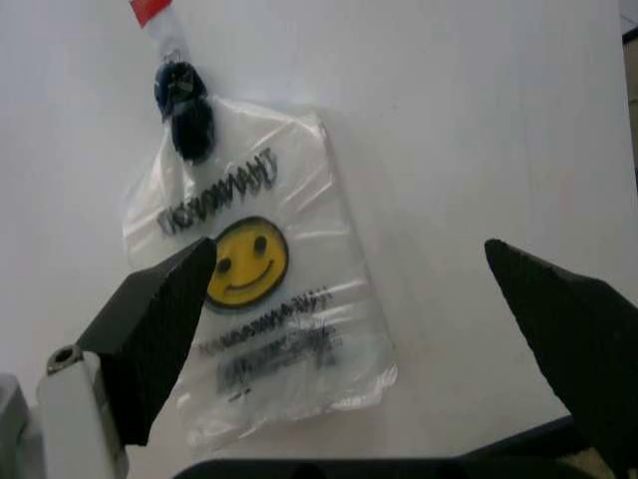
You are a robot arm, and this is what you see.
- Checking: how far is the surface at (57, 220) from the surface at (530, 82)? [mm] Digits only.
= 662
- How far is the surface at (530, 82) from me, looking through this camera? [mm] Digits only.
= 391
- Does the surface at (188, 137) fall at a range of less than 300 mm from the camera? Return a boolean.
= false
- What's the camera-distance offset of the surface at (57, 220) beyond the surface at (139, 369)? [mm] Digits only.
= 401
